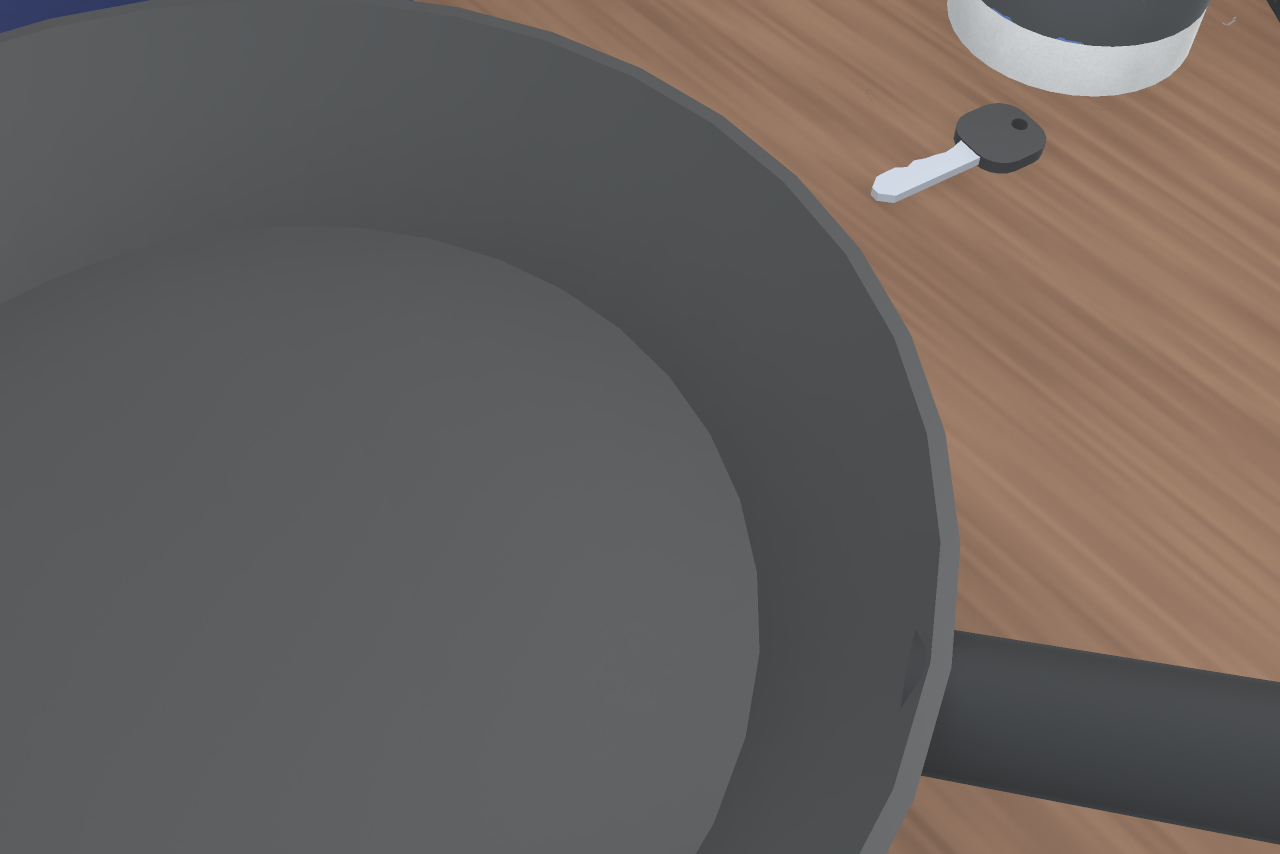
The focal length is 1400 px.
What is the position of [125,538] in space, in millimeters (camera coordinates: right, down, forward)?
(-95, 21, 258)

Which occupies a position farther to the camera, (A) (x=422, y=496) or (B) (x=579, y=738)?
(A) (x=422, y=496)

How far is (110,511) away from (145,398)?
0.027 m

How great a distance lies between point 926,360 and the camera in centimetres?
29.2

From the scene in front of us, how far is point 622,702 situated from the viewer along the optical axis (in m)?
0.240

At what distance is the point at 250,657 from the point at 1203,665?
16.9cm

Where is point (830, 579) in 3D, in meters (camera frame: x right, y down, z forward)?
(0.032, 0.026, 0.235)

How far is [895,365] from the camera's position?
235 millimetres

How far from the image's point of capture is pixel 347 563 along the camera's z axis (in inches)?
10.08

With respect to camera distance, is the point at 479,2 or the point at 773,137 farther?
the point at 479,2

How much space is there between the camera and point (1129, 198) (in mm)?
321

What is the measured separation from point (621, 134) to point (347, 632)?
0.111 m

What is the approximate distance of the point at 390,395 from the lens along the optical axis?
0.916 feet

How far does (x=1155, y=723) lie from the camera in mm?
190

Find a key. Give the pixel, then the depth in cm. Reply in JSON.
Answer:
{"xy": [976, 144], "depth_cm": 32.6}

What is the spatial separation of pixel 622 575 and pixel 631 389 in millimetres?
43

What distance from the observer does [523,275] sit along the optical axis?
0.981ft
